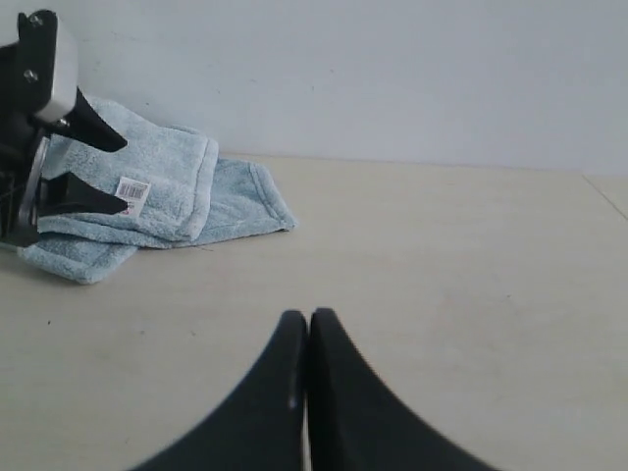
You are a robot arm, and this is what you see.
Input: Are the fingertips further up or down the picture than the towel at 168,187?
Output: down
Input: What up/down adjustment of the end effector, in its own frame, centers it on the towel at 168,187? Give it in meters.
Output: 0.074 m down
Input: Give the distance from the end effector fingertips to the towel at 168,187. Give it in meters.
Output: 0.413 m
